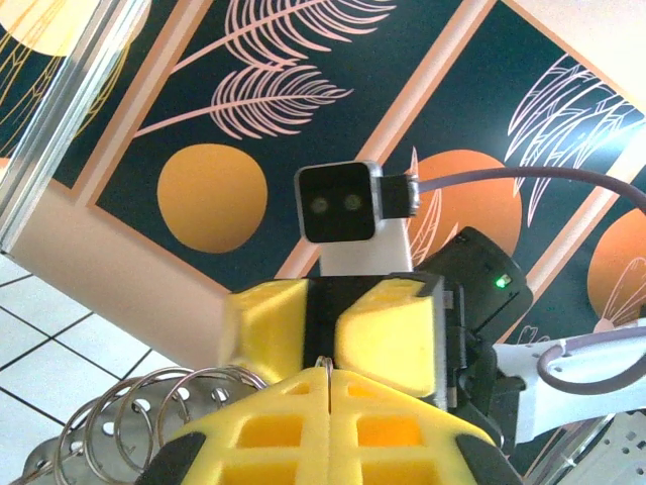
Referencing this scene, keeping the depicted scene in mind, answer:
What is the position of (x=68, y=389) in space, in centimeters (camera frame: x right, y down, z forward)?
(-28.2, 16.1, 44.1)

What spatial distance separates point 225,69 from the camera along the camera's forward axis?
0.608m

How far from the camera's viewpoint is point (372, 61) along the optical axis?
607 mm

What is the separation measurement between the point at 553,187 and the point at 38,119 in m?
0.804

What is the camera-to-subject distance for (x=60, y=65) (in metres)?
0.565

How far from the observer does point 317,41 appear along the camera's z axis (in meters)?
0.602

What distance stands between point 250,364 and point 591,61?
723 mm

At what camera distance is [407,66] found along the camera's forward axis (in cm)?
60.9

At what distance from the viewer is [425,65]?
1.997 ft

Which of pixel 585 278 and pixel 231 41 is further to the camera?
pixel 585 278

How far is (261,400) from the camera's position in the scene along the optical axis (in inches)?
2.97

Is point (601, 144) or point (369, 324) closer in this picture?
point (369, 324)

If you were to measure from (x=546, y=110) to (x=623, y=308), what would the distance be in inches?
14.56

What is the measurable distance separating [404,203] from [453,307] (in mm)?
58

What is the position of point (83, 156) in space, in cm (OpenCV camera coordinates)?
(-37.8, -14.1, 62.9)

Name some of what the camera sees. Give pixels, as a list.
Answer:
- keyring (330, 367)

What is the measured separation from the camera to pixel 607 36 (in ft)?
1.980

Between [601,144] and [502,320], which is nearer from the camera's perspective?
[502,320]
